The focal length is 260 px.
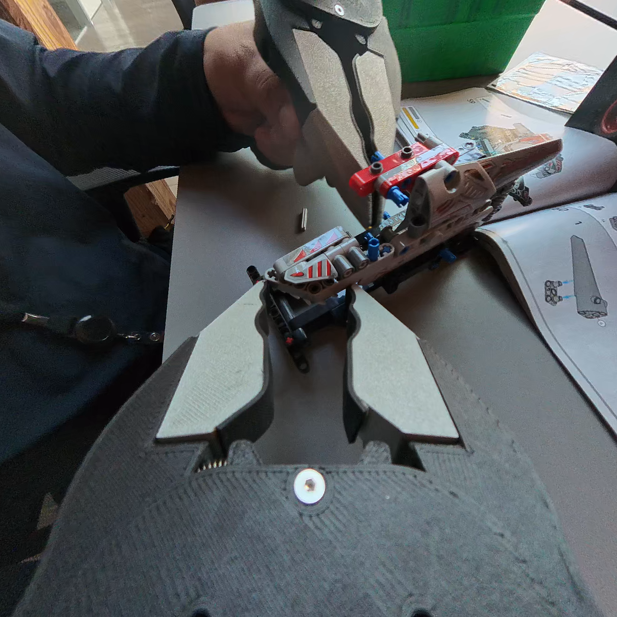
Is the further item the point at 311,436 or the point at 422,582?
the point at 311,436

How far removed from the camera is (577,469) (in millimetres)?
133

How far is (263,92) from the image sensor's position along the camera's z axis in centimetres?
17.6

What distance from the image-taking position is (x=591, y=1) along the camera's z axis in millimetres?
389

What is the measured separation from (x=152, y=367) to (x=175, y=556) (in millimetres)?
287

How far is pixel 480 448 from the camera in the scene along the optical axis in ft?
0.197

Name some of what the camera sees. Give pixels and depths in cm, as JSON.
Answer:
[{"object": "green bin", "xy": [460, 40], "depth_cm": 28.1}, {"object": "loose grey axle", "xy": [303, 219], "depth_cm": 22.3}, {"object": "instruction booklet", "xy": [567, 283], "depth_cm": 17.3}]

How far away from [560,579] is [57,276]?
33.1 cm

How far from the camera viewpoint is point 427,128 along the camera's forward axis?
0.874 ft

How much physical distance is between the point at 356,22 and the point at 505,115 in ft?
0.730

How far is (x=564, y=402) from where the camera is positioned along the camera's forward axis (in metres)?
0.147

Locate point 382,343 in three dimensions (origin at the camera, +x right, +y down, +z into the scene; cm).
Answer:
(2.6, 1.2, 9.1)

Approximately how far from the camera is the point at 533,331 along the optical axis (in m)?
0.167

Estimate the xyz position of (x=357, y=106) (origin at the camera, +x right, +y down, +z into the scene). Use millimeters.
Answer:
(28, -117, 149)

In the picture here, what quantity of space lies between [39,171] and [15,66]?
0.088 m

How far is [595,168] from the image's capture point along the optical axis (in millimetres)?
201

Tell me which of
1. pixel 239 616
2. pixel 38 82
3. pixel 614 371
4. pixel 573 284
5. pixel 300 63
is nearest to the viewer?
pixel 239 616

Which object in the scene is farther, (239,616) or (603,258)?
(603,258)
